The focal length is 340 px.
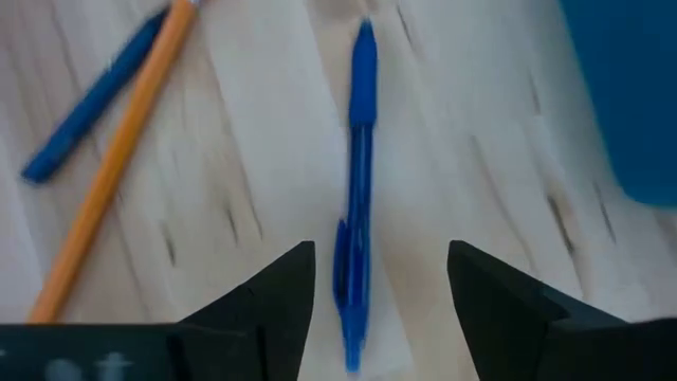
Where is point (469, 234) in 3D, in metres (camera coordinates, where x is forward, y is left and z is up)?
(0.143, -0.053, -0.017)

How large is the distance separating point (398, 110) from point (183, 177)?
92mm

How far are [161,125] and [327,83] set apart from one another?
2.75 inches

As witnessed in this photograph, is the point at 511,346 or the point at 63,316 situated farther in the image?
the point at 63,316

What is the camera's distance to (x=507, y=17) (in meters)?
0.15

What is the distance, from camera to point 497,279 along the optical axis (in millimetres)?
76

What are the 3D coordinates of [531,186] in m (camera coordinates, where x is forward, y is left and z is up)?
(0.145, -0.080, 0.003)

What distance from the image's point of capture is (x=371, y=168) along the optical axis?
14.0 cm

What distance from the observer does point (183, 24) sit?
13.6 cm

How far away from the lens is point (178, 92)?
139 mm

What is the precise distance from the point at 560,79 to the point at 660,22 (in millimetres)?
38

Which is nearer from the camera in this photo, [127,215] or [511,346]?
[511,346]

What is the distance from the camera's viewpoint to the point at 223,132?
0.14 metres

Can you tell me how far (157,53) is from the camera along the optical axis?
133mm

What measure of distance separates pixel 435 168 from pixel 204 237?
0.10m

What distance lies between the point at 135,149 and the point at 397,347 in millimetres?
133

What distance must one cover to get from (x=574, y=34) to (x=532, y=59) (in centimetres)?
1.9

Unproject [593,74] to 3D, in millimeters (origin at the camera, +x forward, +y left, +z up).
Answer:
(142, -105, 50)

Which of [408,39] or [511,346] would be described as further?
[408,39]

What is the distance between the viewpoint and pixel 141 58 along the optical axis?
136mm

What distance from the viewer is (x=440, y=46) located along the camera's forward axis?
0.478ft
